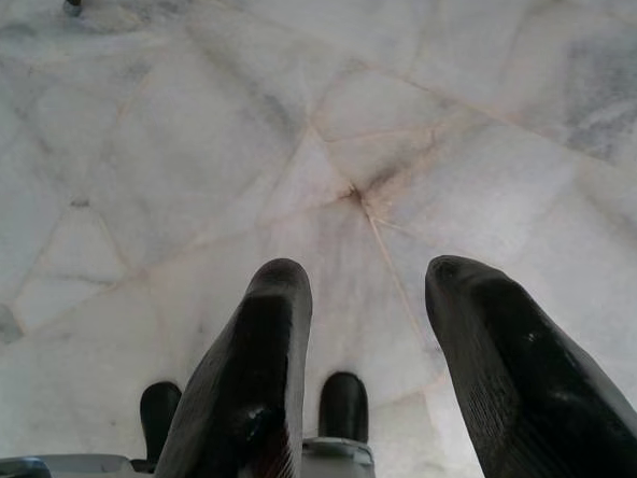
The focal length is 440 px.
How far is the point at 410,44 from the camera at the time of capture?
76.8 cm

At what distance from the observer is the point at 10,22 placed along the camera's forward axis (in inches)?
34.09

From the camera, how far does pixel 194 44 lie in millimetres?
807

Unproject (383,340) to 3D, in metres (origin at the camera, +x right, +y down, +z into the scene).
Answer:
(0.098, 0.154, 0.655)

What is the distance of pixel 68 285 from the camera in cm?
71.3

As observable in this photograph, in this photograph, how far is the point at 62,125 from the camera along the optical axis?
792mm

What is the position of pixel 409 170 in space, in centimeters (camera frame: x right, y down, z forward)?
(14.9, -11.2, 71.1)

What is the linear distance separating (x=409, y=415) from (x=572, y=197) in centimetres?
42.9

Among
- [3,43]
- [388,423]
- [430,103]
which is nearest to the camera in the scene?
[388,423]

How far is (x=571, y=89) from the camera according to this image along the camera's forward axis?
0.729 meters

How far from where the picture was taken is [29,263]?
726mm

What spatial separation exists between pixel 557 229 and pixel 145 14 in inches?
33.11

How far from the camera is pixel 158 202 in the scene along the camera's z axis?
2.399 ft

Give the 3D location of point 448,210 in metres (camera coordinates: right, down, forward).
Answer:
(0.207, -0.046, 0.693)

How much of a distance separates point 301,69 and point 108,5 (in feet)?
1.381

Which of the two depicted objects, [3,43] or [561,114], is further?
[3,43]

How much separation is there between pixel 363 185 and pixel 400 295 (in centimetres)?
18.8

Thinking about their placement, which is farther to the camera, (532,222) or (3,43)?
(3,43)

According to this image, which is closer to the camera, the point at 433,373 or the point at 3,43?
the point at 433,373

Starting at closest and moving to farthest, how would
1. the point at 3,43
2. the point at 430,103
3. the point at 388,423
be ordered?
the point at 388,423 → the point at 430,103 → the point at 3,43

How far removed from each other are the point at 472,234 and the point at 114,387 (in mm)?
611

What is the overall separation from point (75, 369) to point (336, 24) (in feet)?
2.425

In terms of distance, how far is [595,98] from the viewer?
2.373ft
